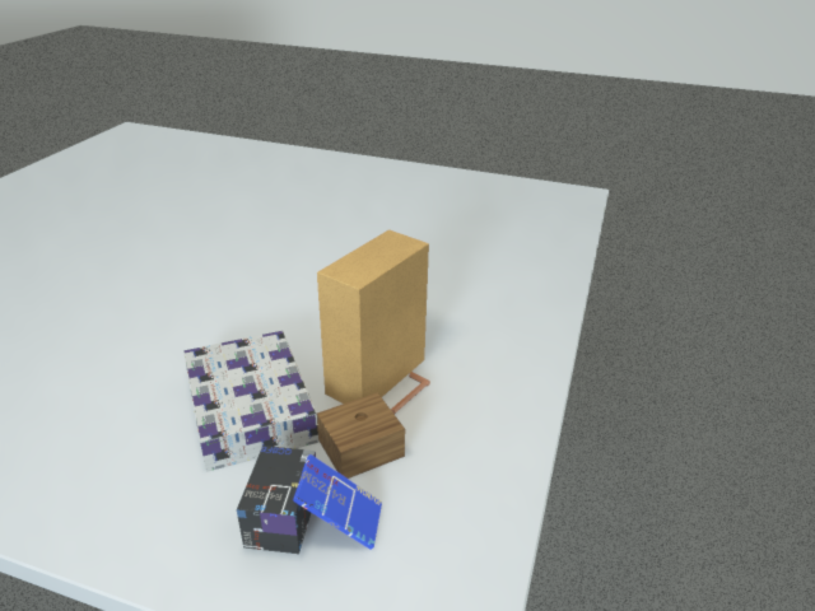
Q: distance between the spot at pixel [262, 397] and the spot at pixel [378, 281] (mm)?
181 mm
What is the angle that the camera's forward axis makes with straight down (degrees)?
57 degrees
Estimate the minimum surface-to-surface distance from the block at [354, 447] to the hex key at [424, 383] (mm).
18 mm
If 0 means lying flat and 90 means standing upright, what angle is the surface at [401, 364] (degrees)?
90 degrees
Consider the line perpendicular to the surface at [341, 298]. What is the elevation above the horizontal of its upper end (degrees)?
0 degrees
